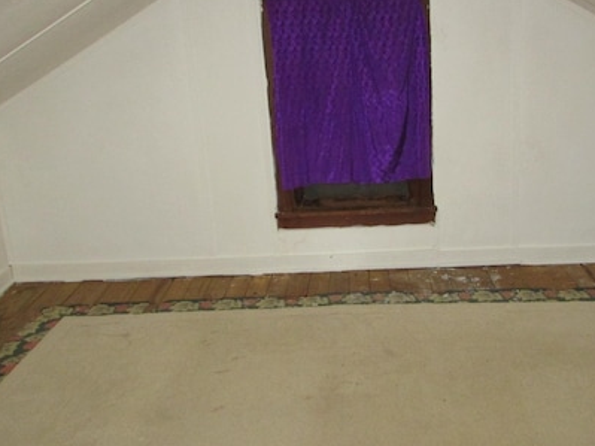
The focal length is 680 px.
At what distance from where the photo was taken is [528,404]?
8.35 feet

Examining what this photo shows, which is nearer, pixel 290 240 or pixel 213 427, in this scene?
pixel 213 427

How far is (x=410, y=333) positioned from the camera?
317 centimetres

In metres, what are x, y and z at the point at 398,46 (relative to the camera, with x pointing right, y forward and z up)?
(0.56, 3.71, 0.97)

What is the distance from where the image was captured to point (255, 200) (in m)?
4.03

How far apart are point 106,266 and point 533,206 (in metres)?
2.56

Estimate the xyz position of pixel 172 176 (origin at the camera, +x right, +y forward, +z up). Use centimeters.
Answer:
(-72, 404, 27)

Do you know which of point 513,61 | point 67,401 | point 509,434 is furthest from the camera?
point 513,61

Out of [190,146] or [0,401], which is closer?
[0,401]

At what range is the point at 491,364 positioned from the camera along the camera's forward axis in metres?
2.84

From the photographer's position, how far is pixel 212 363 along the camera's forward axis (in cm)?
308

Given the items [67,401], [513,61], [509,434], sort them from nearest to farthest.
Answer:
1. [509,434]
2. [67,401]
3. [513,61]

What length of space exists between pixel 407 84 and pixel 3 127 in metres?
2.30

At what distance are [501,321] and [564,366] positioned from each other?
1.58 feet

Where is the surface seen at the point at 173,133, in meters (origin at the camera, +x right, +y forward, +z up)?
(-0.70, 3.97, 0.51)

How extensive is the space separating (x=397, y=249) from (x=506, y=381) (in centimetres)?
141

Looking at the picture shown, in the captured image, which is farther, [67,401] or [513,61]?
[513,61]

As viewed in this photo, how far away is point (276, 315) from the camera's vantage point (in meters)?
3.51

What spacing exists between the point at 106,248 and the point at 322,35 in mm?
1792

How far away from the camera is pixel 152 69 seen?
12.7 feet

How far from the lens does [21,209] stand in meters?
4.17

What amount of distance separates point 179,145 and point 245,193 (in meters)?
0.46

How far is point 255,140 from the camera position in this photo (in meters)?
3.94
